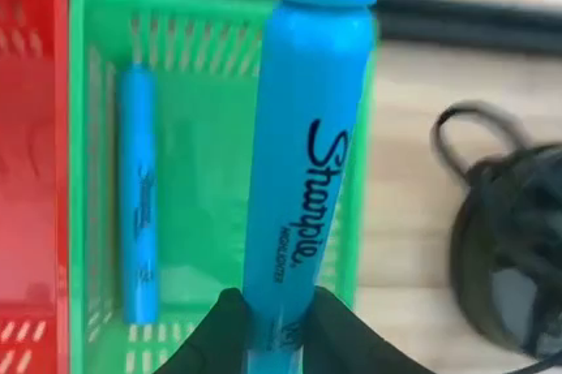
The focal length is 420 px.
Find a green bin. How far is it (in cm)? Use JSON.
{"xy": [205, 154], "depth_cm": 21.3}
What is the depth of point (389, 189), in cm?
23.2
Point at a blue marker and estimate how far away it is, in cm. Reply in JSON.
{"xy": [303, 196], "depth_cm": 7.6}
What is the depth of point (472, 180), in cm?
22.5
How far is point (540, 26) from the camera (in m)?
0.222
